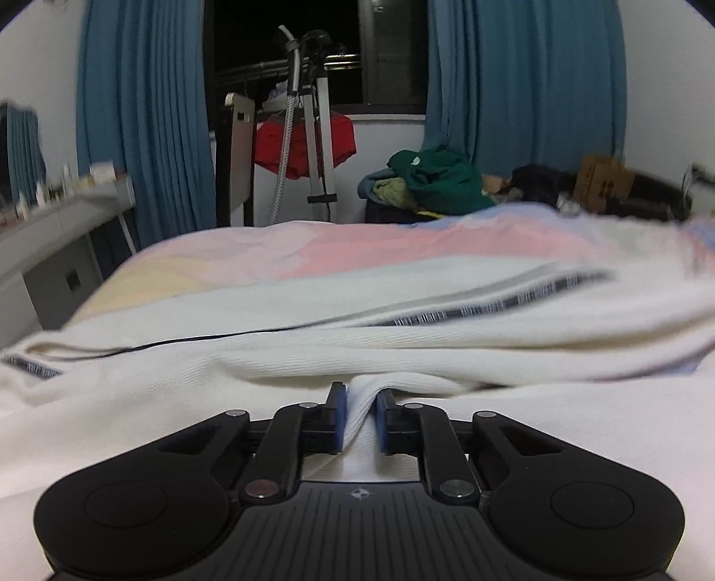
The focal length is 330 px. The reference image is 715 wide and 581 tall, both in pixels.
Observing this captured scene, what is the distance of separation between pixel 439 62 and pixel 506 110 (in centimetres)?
43.8

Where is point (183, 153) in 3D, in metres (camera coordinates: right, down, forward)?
(-0.907, -0.789, 1.388)

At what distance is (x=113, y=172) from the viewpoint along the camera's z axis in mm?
1236

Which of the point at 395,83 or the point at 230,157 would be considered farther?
the point at 395,83

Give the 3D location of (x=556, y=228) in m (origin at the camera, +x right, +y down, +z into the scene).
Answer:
(0.318, -0.134, 0.475)

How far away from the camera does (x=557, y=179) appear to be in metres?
1.23

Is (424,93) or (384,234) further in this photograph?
(424,93)

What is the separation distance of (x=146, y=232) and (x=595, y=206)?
8.055 ft

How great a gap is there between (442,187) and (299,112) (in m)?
0.59

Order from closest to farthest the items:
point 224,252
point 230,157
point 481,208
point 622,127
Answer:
point 224,252
point 230,157
point 481,208
point 622,127

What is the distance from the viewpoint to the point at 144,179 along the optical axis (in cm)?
139.5

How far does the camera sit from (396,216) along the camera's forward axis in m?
1.28

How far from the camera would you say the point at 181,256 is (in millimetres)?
393

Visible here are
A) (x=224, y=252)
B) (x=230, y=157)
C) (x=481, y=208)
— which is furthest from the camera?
(x=481, y=208)

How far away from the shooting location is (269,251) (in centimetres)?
40.9

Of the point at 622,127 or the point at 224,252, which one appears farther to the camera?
the point at 622,127

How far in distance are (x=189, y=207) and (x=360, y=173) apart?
2.966 ft

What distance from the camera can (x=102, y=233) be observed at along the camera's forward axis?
4.839 feet

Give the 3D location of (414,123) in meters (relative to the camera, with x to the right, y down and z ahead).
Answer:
(0.259, -0.944, 1.497)

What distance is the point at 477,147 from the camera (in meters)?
1.51

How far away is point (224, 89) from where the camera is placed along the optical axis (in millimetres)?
1591

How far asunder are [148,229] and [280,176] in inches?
40.77

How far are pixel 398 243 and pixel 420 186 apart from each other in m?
0.84
